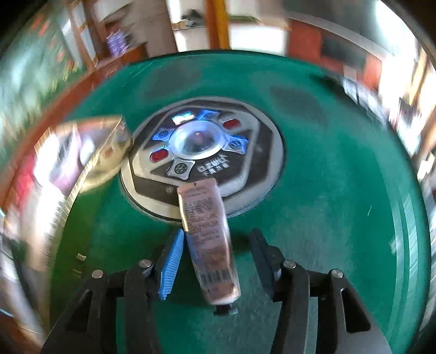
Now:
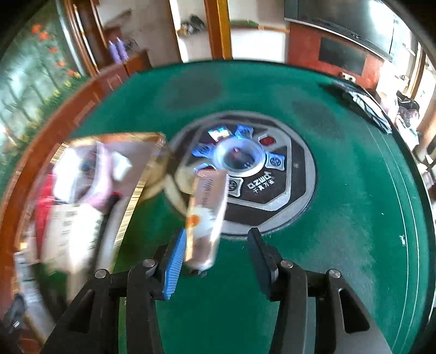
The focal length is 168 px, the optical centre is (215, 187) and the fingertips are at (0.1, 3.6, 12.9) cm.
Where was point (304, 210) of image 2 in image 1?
[262, 199]
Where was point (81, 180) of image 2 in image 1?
[55, 165]
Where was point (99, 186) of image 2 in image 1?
[68, 170]
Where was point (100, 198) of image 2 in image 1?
[67, 182]
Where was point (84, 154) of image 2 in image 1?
[62, 141]
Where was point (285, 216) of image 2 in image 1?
[236, 203]
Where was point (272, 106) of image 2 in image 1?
[248, 92]
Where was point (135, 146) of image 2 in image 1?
[102, 132]
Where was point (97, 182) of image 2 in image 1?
[67, 167]
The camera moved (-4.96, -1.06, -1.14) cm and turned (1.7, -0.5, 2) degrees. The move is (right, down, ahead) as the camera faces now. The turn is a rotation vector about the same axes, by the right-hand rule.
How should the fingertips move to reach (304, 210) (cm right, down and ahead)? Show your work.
In image 1: (262, 199)
Lens distortion: too large to triangulate
Depth ≈ 15.5 cm
Right of the camera ≈ 9.2 cm
Down from the camera ≈ 2.4 cm
From the fingertips = (right, down, depth) − fingertips = (9.2, 2.4, 15.5) − (0.1, 3.6, 12.9) = (9.1, -1.2, 2.6) cm
Would the fingertips close on that exact spot? no
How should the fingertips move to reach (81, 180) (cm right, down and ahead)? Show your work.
In image 1: (55, 165)
Lens distortion: too large to triangulate
Depth ≈ 16.4 cm
Right of the camera ≈ -17.3 cm
Down from the camera ≈ -0.9 cm
From the fingertips = (right, down, depth) − fingertips = (-17.3, -0.9, 16.4) − (0.1, 3.6, 12.9) = (-17.4, -4.5, 3.5) cm
Would the fingertips close on that exact spot? no
